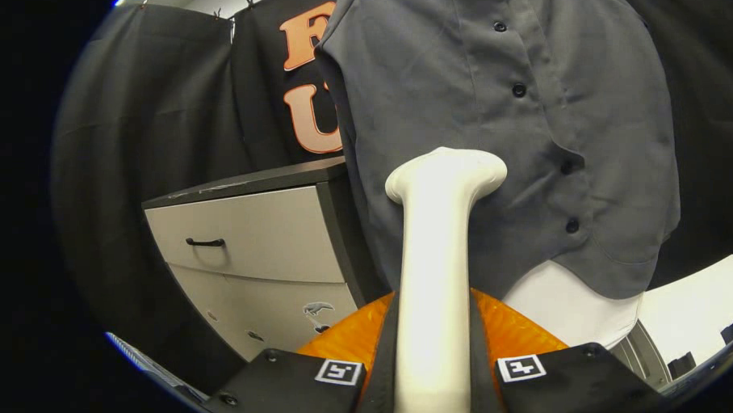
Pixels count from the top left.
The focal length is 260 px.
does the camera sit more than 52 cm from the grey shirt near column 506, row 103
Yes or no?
No
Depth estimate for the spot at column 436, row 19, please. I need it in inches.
Around 9.3 in
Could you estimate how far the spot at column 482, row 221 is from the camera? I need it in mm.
Around 262 mm
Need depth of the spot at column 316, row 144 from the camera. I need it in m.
Around 1.023 m
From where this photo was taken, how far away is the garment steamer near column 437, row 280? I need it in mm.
Around 116 mm
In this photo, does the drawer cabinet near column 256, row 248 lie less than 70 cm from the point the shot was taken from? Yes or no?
Yes
